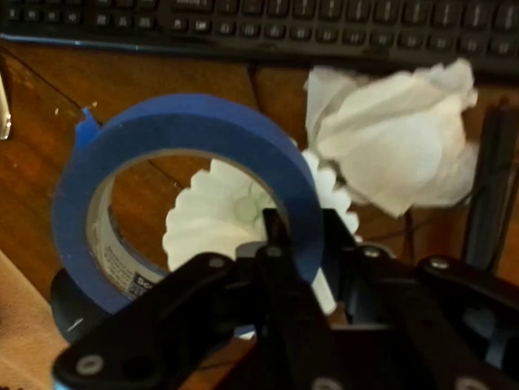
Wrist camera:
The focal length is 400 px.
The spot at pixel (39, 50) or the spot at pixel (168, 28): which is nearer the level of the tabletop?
spot at pixel (39, 50)
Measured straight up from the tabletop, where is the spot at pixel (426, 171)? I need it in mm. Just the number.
39
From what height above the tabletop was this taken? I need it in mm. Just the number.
341
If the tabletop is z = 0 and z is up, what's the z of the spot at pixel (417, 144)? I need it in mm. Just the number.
43
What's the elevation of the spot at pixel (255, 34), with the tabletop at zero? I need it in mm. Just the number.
25
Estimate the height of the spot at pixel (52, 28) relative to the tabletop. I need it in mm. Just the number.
24
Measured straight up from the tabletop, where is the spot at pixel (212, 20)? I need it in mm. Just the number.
23
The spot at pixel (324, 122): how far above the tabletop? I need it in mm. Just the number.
34
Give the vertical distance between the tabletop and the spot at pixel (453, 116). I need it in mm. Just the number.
39
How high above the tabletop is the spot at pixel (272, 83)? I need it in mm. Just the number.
0
